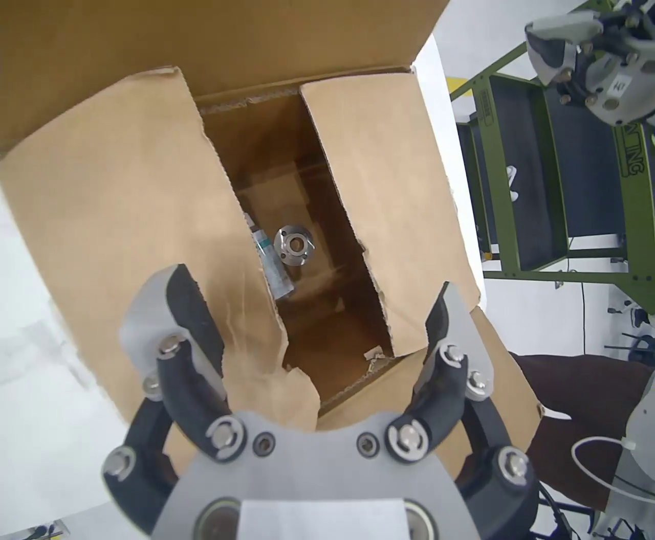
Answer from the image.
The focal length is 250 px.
Input: How much distance separates the camera from the teal label @ (270, 260), in inches?
Output: 12.5 in
Input: Distance from camera: which is greater, the small round silver metal flange @ (294, 245) or the surface at (95, 342)?
Output: the small round silver metal flange @ (294, 245)
Input: distance from the surface at (549, 78) to the teal label @ (270, 260), in inches?
Output: 13.0 in
Input: How far is it from the surface at (301, 11) over to the surface at (95, 342), in inches?
Output: 8.2 in
Input: How far is the small round silver metal flange @ (294, 245) to the surface at (223, 225), in inches?
Output: 7.5 in
Input: Is the camera more than 3.1 in away from the surface at (301, 11)? Reply YES or NO.
Output: YES
Input: does the surface at (223, 225) sit closer to the lens than the surface at (549, 78) does
Reply YES or NO.
Output: YES
Input: I'd like the distance from the camera to the surface at (469, 229). Answer in inches.
Output: 18.3 in
